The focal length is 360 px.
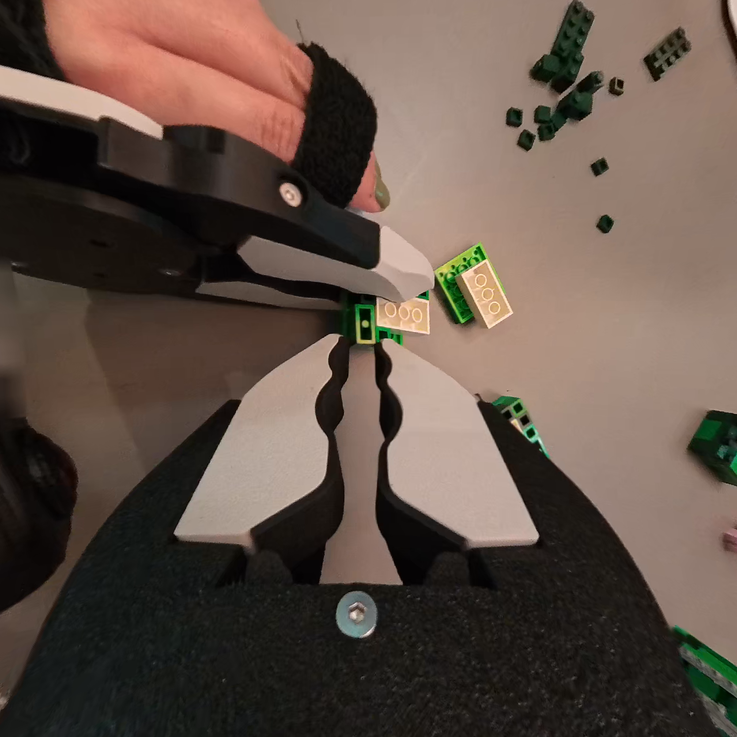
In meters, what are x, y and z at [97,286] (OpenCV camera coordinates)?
(-0.096, -0.029, 0.123)

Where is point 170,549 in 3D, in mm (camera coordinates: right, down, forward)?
(-34, 31, 60)

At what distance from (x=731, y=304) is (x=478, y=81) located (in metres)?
0.234

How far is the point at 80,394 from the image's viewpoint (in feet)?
0.497

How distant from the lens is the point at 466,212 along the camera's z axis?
19.8cm

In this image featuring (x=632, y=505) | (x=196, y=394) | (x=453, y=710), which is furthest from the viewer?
(x=632, y=505)

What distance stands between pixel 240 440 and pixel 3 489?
44 mm

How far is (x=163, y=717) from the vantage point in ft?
0.131

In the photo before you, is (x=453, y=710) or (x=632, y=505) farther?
(x=632, y=505)

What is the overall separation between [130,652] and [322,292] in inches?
5.06

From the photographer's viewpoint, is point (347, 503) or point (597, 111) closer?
point (347, 503)

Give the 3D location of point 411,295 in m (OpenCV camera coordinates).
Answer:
(0.017, -0.031, 0.148)

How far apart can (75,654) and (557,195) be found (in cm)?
26.5

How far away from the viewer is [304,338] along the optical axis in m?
0.178

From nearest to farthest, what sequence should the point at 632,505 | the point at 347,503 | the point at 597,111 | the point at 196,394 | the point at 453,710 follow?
the point at 453,710 < the point at 196,394 < the point at 347,503 < the point at 597,111 < the point at 632,505

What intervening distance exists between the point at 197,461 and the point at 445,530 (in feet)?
0.173

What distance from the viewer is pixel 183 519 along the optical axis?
64 millimetres

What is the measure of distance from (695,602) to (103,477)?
1.293ft

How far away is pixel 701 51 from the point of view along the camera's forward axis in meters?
0.235

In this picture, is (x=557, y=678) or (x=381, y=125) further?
(x=381, y=125)

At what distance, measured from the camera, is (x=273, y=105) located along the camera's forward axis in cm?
9.0

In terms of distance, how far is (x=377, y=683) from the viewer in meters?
0.043

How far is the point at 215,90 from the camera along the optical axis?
0.082 metres
